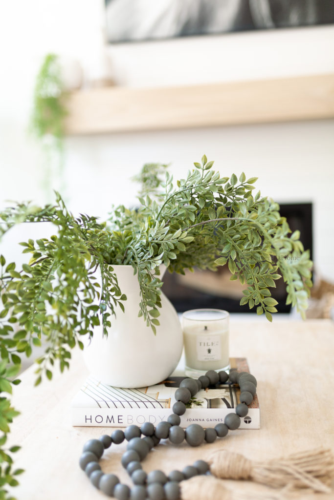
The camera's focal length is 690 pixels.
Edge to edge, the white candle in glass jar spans 7 centimeters.
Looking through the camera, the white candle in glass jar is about 109 centimeters away.
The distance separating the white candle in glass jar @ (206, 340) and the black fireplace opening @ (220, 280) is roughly 181 centimeters.
